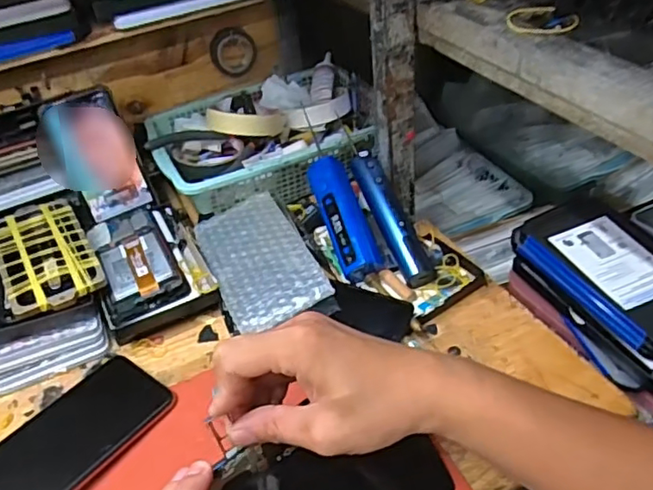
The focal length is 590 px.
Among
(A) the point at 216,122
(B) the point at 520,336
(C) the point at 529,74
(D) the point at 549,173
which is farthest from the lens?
(D) the point at 549,173

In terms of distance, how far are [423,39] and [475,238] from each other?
0.284 m

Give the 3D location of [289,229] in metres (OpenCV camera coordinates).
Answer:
(-0.036, -0.015, 0.575)

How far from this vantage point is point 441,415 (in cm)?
32.5

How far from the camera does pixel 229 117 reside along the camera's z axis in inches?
26.96

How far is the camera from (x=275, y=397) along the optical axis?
0.384 m

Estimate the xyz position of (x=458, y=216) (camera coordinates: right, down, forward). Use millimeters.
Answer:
(171, -36, 766)

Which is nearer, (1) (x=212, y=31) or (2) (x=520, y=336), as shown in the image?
(2) (x=520, y=336)

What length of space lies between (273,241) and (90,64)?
293 mm

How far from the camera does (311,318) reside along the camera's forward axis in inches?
13.29

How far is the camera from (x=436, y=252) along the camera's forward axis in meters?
0.577

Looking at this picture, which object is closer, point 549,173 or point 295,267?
point 295,267

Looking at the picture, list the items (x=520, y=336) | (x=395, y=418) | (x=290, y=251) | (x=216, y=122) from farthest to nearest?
(x=216, y=122)
(x=290, y=251)
(x=520, y=336)
(x=395, y=418)

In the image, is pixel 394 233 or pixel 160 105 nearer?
pixel 394 233

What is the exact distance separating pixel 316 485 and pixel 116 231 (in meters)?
0.681

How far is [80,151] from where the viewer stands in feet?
1.994

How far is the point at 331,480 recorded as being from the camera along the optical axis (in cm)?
107.5

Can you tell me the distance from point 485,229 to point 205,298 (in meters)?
0.364

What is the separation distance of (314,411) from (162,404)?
190 mm

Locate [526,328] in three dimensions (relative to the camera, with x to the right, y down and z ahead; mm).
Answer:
(170, 71, 502)

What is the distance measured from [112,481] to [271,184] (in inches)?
13.31

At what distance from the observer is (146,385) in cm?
47.9

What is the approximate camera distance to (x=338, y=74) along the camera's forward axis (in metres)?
0.749
